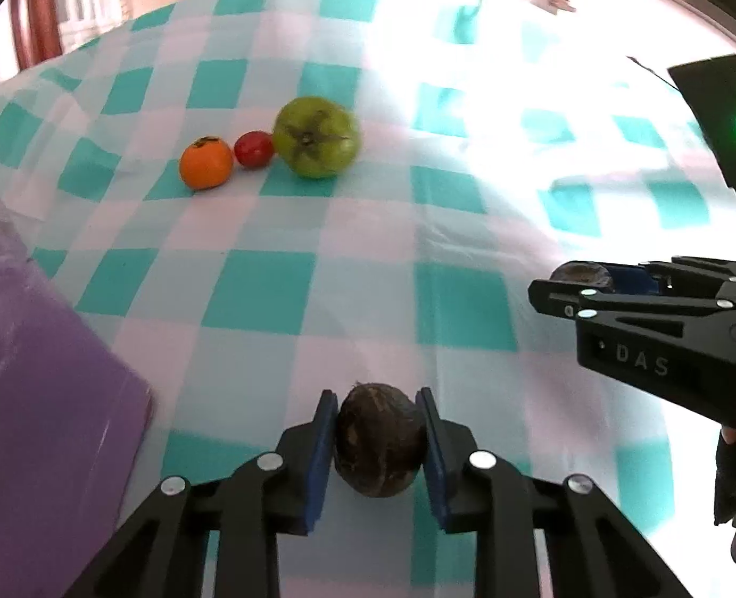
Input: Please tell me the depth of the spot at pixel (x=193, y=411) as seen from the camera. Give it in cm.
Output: Close to 13.3 centimetres.
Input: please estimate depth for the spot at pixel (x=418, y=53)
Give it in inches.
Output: Its depth is about 9.8 inches.
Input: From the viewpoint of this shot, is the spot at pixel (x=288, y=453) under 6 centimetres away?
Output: no
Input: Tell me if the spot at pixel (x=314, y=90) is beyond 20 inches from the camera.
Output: no
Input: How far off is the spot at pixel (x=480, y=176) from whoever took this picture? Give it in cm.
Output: Looks like 25.1 centimetres.
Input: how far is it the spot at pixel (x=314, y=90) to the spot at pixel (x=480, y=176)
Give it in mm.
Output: About 169 millimetres.
